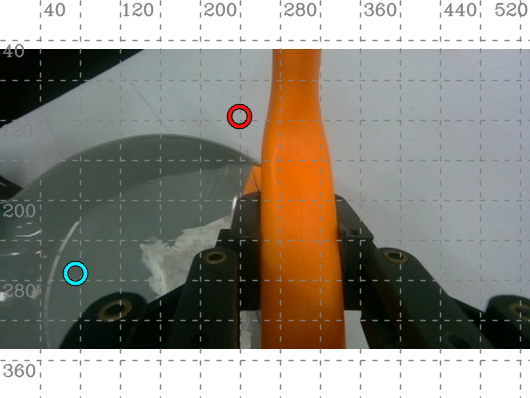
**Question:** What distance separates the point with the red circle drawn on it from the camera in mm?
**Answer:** Around 226 millimeters

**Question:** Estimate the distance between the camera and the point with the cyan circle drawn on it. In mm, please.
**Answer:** Around 182 millimeters

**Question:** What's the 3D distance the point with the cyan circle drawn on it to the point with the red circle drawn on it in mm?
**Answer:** Around 166 millimeters

